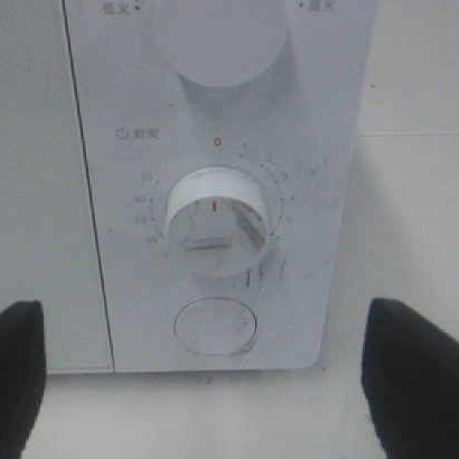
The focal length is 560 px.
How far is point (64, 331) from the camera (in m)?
0.24
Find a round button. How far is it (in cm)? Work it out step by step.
Position in the image: (213, 327)
Opposite edges: (174, 326), (255, 326)
Size in the image = 255 - 174 = 81 px
Physical size ≈ 3.5 cm
Depth = focal length * physical size / size in the image = 560 * 3.5 / 81 = 24.2 cm
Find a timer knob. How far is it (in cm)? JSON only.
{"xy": [216, 213], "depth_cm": 18.8}
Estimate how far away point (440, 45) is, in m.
0.66
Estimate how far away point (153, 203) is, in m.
0.20
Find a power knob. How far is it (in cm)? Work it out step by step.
Position in the image: (222, 15)
Opposite edges: (160, 42), (283, 1)
Size in the image = sqrt((283 - 160)^2 + (42 - 1)^2) = 130 px
Physical size ≈ 3.5 cm
Depth = focal length * physical size / size in the image = 560 * 3.5 / 130 = 15.1 cm
